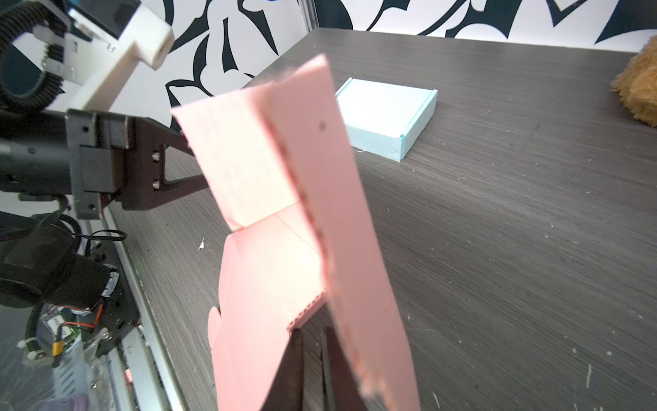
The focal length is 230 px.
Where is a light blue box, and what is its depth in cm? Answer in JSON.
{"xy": [386, 112], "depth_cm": 34.3}
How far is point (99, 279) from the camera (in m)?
0.331
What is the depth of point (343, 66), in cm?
53.2
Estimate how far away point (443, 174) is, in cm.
30.6
